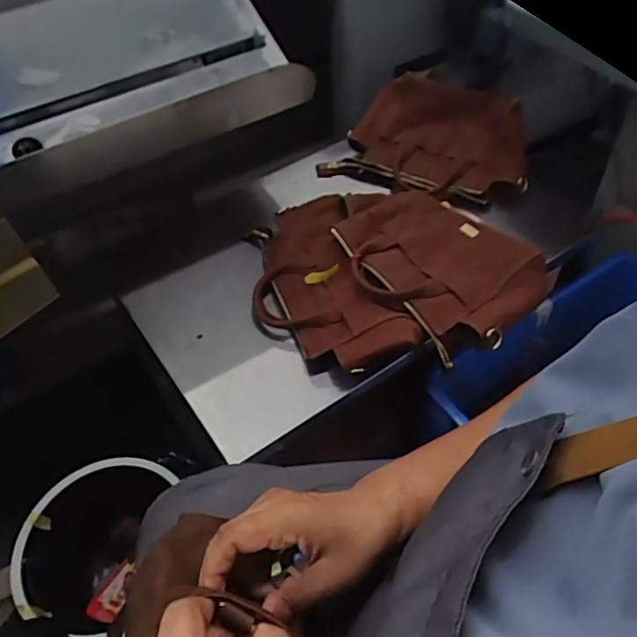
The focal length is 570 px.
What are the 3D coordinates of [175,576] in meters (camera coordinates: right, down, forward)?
(-0.088, 0.159, 0.349)

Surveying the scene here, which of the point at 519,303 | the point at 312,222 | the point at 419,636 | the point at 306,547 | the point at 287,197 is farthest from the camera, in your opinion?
the point at 287,197

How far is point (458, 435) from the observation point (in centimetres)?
44.8

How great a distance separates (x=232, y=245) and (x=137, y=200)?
0.346 metres

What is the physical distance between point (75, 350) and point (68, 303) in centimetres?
8.9

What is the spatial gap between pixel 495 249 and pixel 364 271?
0.195m

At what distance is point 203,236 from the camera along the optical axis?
3.685 ft

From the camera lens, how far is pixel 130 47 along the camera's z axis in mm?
916

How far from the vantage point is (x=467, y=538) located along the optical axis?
0.892 feet

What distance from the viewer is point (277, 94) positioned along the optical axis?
794mm

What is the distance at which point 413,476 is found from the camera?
418 millimetres

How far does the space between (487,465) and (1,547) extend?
3.727 feet

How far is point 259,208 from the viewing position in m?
1.102

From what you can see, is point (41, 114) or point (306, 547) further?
point (41, 114)

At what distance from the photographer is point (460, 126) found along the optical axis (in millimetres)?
1012

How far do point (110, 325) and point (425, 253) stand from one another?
61.2 cm

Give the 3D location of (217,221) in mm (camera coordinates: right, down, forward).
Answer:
(-193, -186, 1088)

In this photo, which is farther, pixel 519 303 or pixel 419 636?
pixel 519 303

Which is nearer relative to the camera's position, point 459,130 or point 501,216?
point 501,216

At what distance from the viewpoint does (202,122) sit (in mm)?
781

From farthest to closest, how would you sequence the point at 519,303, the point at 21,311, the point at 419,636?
the point at 21,311, the point at 519,303, the point at 419,636

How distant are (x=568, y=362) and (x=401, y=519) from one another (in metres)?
0.159

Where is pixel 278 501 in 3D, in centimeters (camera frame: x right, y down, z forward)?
(-2.6, 12.0, 37.0)
